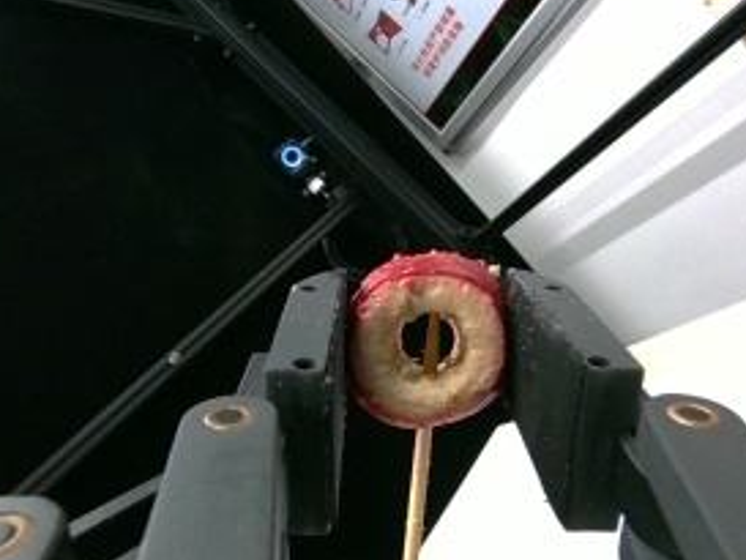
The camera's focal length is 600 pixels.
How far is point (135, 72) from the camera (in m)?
1.452
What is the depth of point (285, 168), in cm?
156.8
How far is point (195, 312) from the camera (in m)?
1.352
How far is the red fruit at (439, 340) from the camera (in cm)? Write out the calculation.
Physical span ≈ 2.5 cm
Endpoints: (353, 340), (504, 340)
Apparent span = 504 − 353 = 151 px
Depth = focal length × physical span ÷ apparent span = 600 × 2.5 ÷ 151 = 9.9 cm
